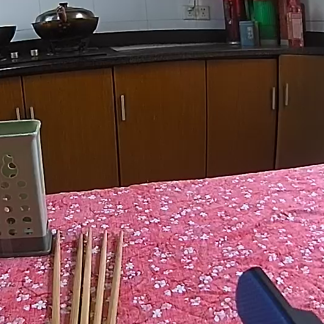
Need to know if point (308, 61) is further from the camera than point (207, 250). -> Yes.
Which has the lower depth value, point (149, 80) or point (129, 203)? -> point (129, 203)
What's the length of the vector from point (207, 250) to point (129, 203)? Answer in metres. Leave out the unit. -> 0.16
